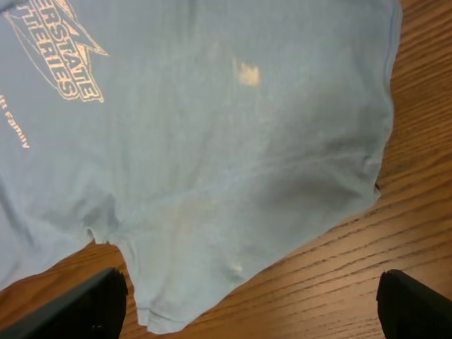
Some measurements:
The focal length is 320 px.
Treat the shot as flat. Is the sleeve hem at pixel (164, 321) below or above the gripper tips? Below.
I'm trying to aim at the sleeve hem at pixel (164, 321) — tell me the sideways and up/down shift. 3.0 in left, 6.4 in down.
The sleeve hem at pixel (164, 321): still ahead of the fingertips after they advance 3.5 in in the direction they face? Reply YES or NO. YES.
